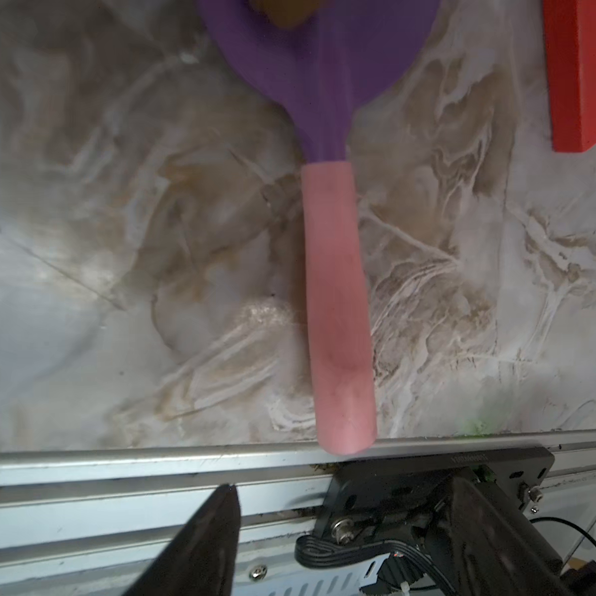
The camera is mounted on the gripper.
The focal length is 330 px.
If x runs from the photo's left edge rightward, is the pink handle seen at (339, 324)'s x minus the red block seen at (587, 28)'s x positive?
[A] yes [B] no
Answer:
[B] no
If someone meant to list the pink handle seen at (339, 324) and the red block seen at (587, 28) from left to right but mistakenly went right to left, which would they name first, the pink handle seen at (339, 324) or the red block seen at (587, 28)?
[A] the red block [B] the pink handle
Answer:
[A] the red block
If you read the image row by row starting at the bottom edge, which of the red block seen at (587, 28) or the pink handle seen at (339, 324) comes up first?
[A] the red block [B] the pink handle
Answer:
[B] the pink handle
